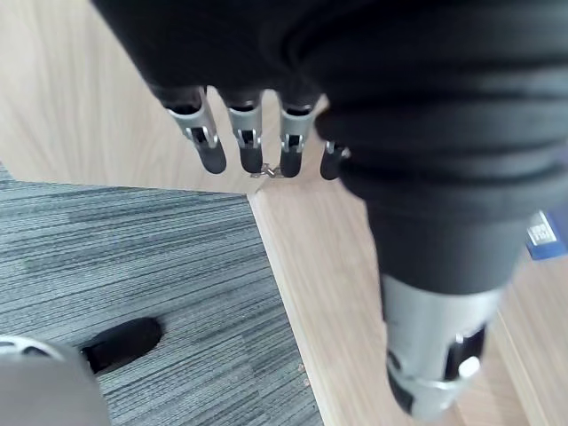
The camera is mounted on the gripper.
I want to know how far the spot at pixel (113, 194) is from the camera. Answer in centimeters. 55.6
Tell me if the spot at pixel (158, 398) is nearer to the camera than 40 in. Yes.
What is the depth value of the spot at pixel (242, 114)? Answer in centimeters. 12.9
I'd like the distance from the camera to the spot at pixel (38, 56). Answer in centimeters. 24.6
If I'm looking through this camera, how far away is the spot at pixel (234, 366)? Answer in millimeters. 552
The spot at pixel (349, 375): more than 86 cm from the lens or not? No.
